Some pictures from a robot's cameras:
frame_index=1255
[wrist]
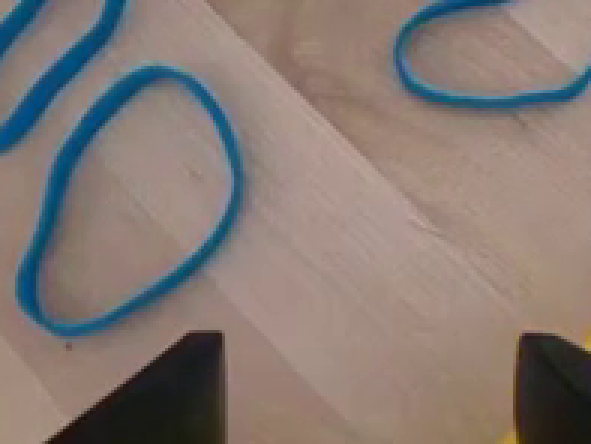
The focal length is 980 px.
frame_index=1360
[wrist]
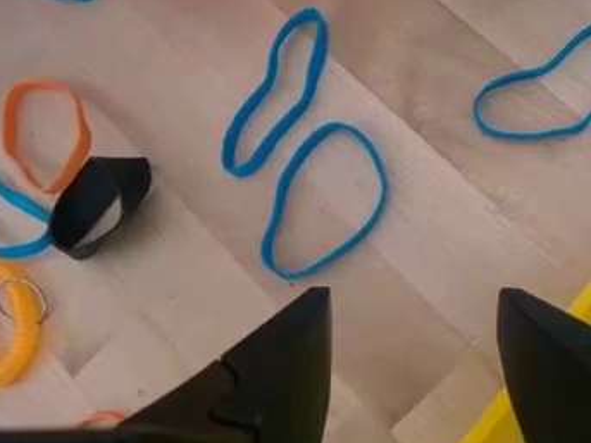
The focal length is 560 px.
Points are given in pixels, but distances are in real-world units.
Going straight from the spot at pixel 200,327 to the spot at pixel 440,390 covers 10.6 centimeters.
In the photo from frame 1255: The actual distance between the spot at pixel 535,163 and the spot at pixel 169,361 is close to 14.5 centimeters.
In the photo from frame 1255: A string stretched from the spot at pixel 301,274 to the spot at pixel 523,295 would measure 5.0 centimeters.
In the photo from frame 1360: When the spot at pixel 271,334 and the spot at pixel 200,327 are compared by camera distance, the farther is the spot at pixel 200,327.
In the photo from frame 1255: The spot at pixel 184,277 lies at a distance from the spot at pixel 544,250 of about 8.3 centimeters.
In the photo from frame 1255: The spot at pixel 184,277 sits 22.9 centimeters from the camera.
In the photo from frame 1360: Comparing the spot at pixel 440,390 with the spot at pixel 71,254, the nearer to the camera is the spot at pixel 440,390.
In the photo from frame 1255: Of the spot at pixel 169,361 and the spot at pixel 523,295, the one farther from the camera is the spot at pixel 523,295.
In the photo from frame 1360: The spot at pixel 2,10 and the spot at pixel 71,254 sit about 14.1 centimeters from each other.
